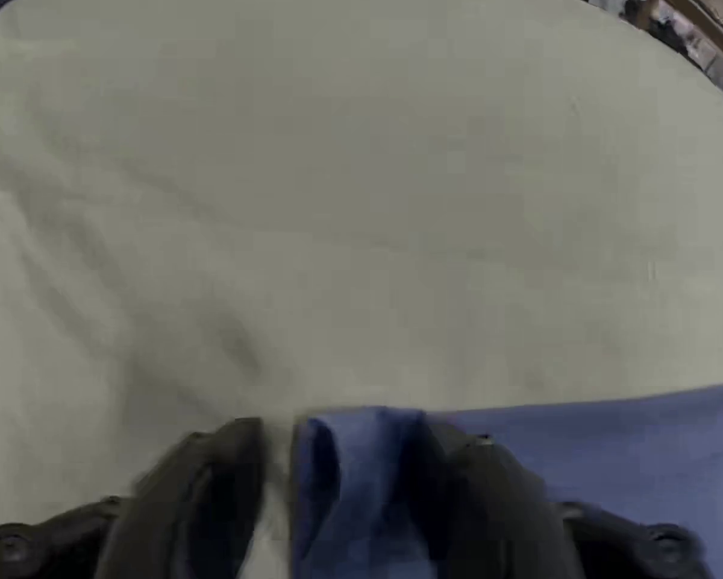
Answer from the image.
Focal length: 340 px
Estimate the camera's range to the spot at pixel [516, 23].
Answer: 25.5 centimeters, roughly.
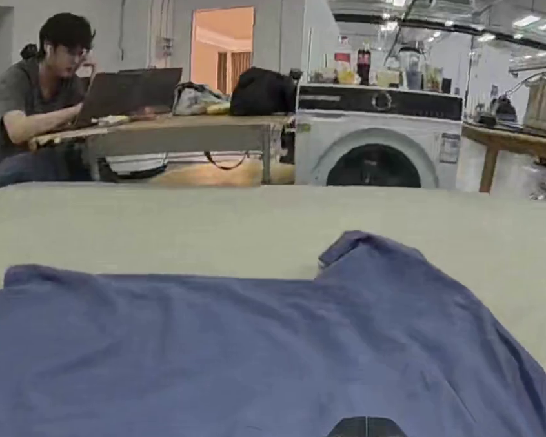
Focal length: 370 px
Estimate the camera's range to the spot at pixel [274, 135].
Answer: 131.3 centimeters, roughly.
